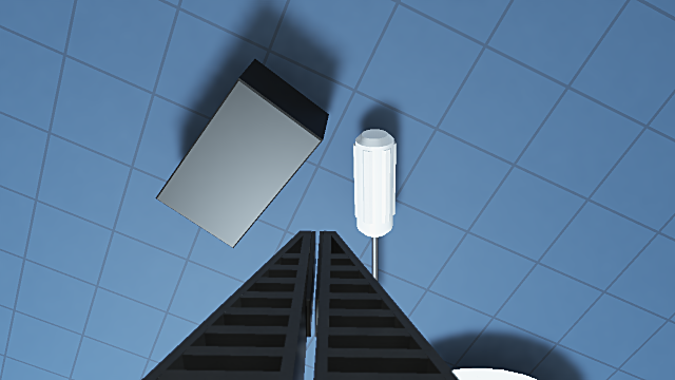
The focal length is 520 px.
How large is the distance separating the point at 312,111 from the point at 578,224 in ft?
0.509

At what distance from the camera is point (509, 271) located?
29.5 cm

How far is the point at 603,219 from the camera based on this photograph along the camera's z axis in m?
0.275

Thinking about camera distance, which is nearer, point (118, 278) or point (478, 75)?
point (478, 75)

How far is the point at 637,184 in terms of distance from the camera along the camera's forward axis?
0.265 meters

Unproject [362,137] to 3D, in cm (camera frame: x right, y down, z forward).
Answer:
(1.2, -2.5, 24.8)

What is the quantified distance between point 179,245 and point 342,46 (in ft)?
0.486

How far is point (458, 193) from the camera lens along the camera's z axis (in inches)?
10.77

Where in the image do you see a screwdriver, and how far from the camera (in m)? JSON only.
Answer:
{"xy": [374, 186], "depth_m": 0.253}

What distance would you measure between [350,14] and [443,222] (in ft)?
0.393

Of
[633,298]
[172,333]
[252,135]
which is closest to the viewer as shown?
[252,135]

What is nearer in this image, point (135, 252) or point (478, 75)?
point (478, 75)

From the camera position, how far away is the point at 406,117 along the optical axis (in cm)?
25.6

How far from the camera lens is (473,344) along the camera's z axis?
1.055 ft

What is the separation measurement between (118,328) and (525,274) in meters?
0.255

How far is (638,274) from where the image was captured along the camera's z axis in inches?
11.43

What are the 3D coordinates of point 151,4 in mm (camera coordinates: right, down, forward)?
(-86, -85, 239)

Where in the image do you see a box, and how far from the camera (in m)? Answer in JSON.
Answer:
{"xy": [245, 154], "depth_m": 0.232}

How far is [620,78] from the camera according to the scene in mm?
241
